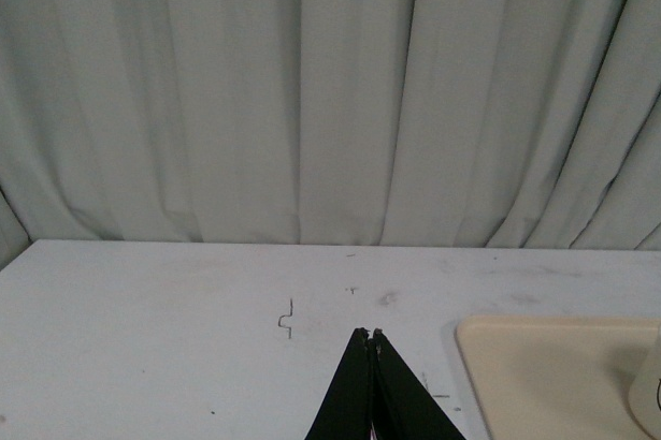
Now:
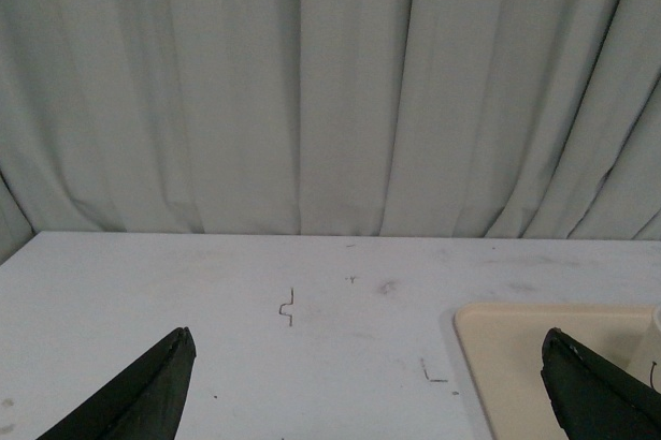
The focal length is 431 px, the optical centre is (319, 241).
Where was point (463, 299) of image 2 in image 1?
[465, 311]
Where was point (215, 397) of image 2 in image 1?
[212, 413]
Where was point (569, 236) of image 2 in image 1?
[571, 246]
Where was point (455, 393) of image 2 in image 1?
[457, 409]
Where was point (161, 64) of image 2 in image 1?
[160, 73]
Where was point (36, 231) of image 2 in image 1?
[32, 239]
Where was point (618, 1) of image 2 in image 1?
[621, 12]
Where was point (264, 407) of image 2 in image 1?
[263, 423]
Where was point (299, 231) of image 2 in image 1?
[298, 240]
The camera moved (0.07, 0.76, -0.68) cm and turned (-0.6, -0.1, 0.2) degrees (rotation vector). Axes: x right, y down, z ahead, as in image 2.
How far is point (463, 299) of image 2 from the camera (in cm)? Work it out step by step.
Match in image 1: (465, 311)
Lens distortion: small
Without the rotation = (465, 311) rotated by (0.6, 0.1, -0.2) degrees = (466, 306)
Shift in y = 306 - 299 = 7 px, too small to triangulate
Depth by eye ~ 52.4 cm
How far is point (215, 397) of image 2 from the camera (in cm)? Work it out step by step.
Match in image 1: (212, 413)
Lens distortion: small
Without the rotation = (212, 413) rotated by (0.6, 0.1, -0.2) degrees = (214, 408)
Shift in y = 408 - 397 = 11 px
Pixels from centre = 408 - 241 = 167 px
Depth = (focal length * move down - pixels from centre * move ahead) / shift = (431 * 0.76 - 167 * (-0.68)) / 11 = (327.56 - (-113.56)) / 11 = 441.12 / 11 = 40.1 cm
